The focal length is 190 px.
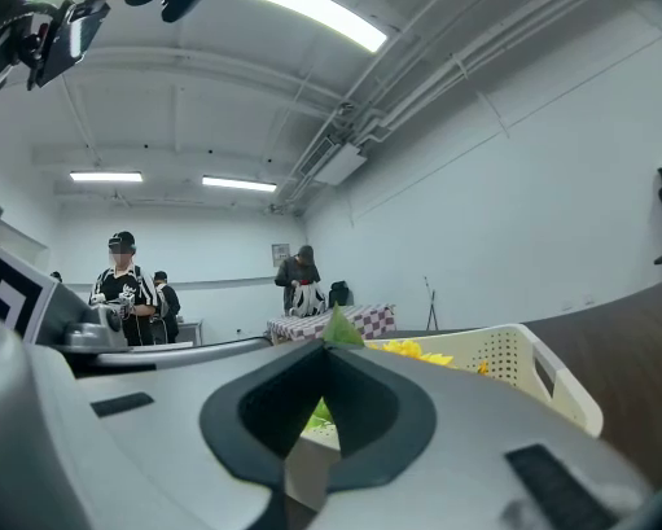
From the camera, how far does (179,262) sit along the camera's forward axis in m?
3.12

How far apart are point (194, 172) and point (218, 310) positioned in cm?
258.8

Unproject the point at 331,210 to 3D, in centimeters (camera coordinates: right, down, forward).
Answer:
(0.4, -108.2, 377.8)

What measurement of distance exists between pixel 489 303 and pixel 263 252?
12.864ft

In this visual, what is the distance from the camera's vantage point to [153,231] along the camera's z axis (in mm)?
2884

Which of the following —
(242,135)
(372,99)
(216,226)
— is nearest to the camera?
(372,99)

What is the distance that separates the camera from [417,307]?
240.5 cm

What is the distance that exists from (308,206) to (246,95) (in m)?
2.87

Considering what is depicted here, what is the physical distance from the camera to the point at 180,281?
3093 mm

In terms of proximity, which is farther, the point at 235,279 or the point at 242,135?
the point at 235,279

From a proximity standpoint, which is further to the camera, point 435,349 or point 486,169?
point 486,169

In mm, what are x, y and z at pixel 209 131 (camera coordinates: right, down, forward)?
(-1779, -1908, 2150)

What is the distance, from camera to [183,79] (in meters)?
1.19

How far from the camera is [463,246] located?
1.89 m

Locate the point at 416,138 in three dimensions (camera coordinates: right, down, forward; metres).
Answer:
(1.138, -1.622, 2.119)

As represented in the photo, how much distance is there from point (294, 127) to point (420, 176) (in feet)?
6.46

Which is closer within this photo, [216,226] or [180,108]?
[180,108]

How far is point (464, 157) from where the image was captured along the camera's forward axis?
1706mm

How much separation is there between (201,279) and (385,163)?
3.80 meters

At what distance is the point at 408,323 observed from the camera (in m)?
2.52

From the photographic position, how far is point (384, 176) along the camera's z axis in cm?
265.7

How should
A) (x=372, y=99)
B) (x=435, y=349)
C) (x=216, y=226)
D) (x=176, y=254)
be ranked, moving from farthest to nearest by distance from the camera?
(x=216, y=226) → (x=176, y=254) → (x=372, y=99) → (x=435, y=349)

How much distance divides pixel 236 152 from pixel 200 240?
1854mm
